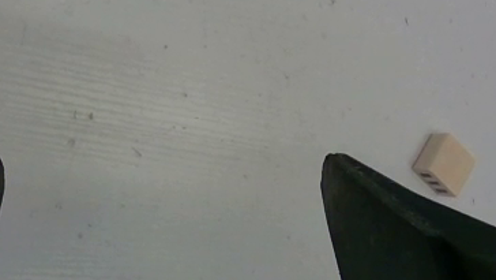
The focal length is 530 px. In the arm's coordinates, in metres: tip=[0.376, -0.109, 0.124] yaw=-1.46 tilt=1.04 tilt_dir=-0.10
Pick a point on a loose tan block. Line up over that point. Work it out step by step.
Loose tan block: pixel (440, 163)
Spot straight below the gripper: (80, 191)
Offset right in the picture ≈ 0.236 m
Offset up in the picture ≈ 0.019 m
Picture right, in the arm's axes = (cos(yaw), sin(yaw)) = (cos(-1.46), sin(-1.46)) = (0.111, -0.994)
Picture up, in the arm's axes = (-sin(yaw), cos(yaw)) = (0.994, 0.111)
Move = offset right × picture right + offset up × picture up = 0.236 × (0.111, -0.994) + 0.019 × (0.994, 0.111) = (0.045, -0.232) m
New position = tip + move = (0.376, -0.109) + (0.045, -0.232) = (0.421, -0.341) m
Distance to move = √(0.045² + (-0.232)²) = 0.236 m
Lined up before moving (within 0.02 m)? 0.236 ≥ 0.02, so no
